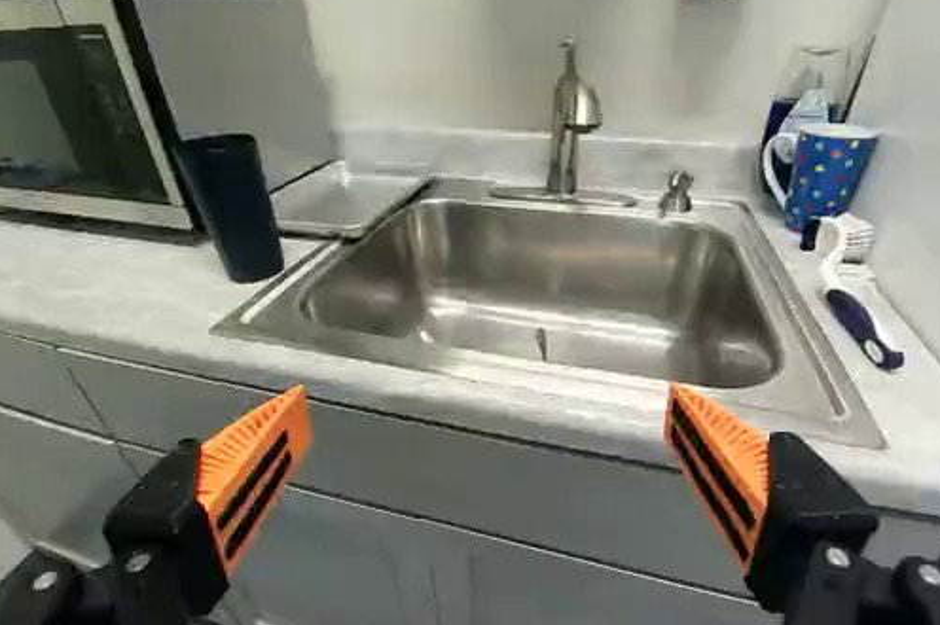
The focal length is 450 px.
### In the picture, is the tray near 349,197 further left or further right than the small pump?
left

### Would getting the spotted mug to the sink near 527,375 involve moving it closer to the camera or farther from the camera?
closer

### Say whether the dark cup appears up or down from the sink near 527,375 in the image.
up

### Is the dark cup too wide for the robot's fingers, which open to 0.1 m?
No.

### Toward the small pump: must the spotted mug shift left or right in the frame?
left

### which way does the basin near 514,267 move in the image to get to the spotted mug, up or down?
up

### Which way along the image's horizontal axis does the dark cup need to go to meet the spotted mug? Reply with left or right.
right

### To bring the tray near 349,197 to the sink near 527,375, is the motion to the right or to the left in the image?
right

